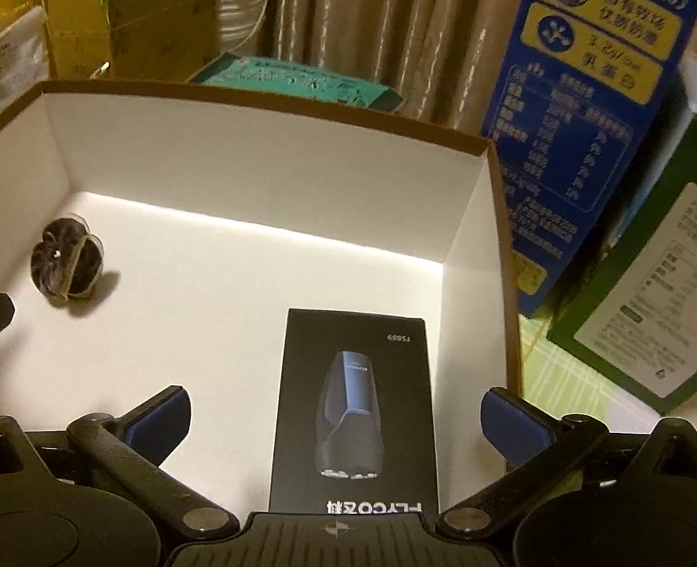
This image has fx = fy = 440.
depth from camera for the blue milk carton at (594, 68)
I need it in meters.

0.18 m

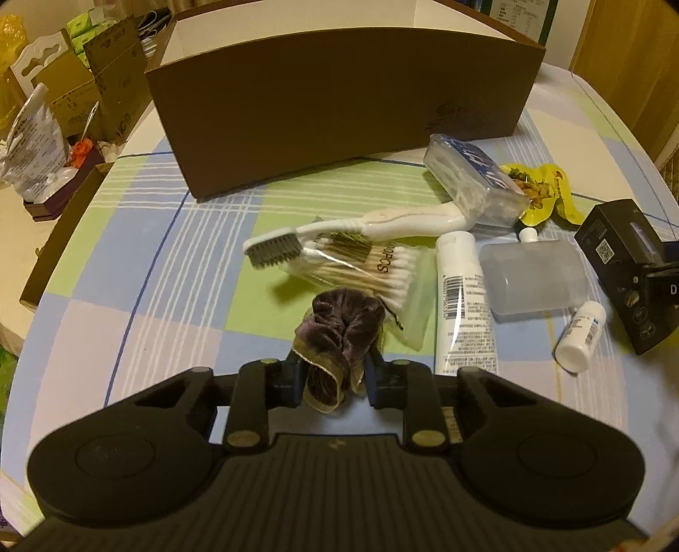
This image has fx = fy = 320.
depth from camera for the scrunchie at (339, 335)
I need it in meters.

0.13 m

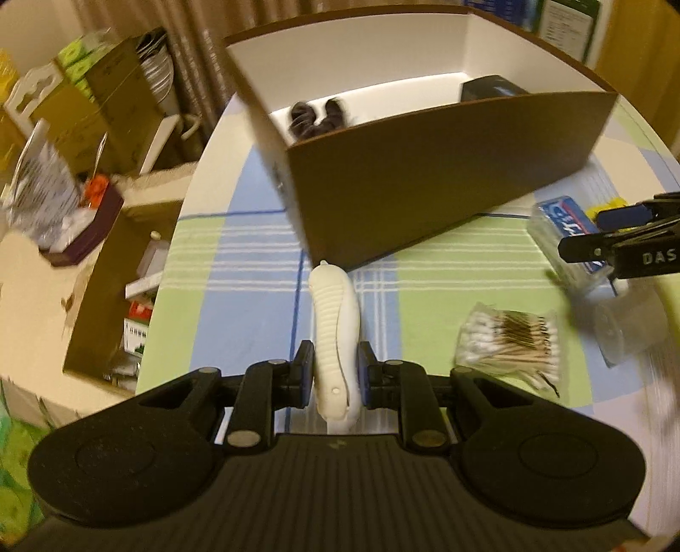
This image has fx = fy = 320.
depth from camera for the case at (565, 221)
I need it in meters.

0.21 m

